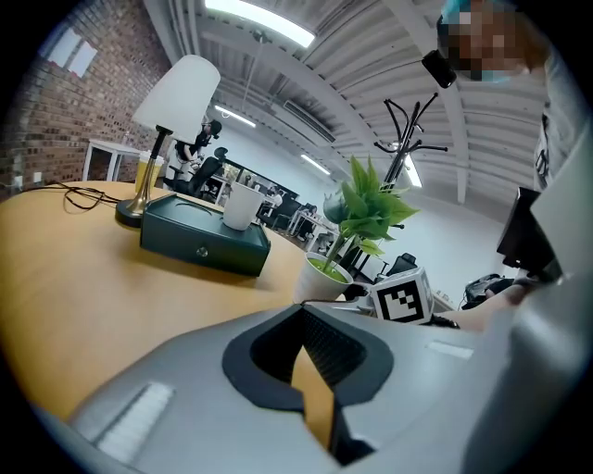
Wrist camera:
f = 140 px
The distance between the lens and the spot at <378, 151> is 2.43 metres.
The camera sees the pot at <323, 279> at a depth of 0.22 metres.
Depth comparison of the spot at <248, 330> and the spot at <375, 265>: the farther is the spot at <375, 265>.
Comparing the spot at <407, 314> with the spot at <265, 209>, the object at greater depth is the spot at <265, 209>.
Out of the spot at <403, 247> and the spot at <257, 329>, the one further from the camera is the spot at <403, 247>.
